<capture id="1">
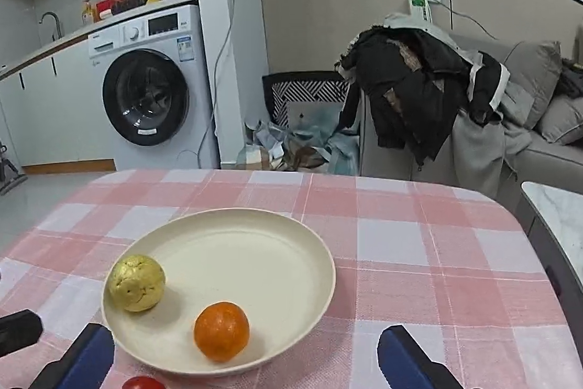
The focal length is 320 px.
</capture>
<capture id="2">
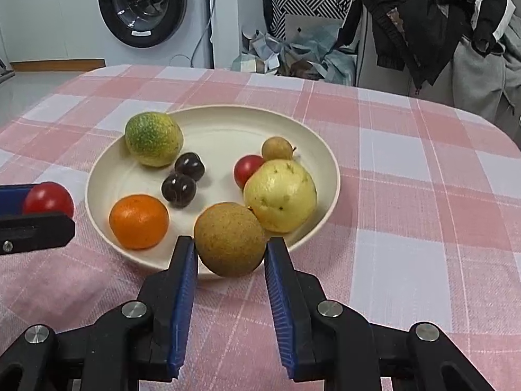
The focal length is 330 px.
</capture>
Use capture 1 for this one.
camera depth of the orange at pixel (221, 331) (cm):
19.3
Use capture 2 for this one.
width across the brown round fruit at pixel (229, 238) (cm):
2.7
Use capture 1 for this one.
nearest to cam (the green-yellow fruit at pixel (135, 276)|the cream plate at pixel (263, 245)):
green-yellow fruit
